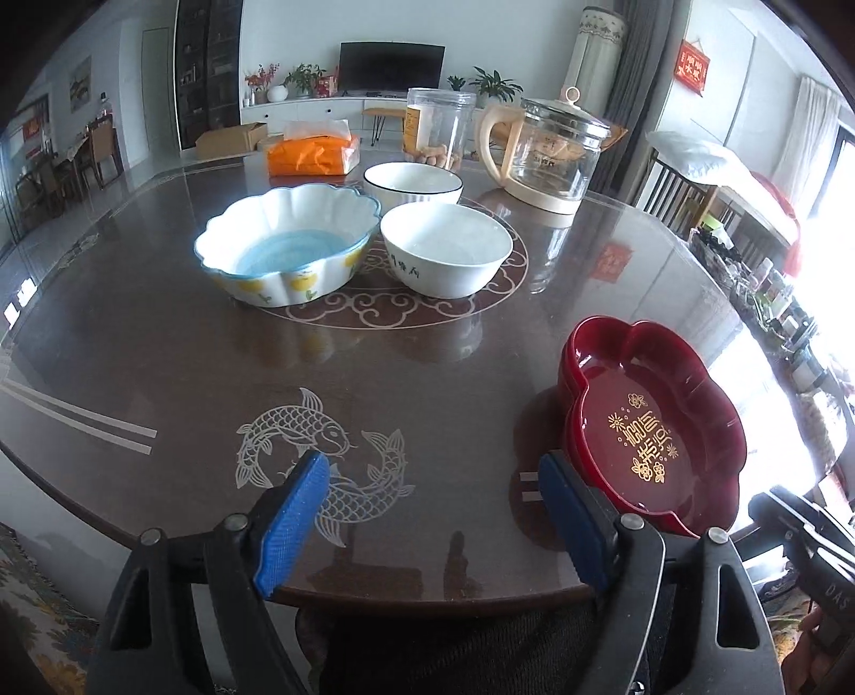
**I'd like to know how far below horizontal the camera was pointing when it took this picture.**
48 degrees.

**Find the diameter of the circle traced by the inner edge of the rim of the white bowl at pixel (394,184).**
10.5 centimetres.

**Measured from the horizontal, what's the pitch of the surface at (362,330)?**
0 degrees.

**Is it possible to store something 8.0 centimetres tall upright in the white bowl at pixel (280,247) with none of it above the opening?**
No.

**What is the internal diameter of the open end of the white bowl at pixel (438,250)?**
10.4 centimetres.

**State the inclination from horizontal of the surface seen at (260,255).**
4 degrees.

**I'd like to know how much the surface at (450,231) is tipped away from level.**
49 degrees.

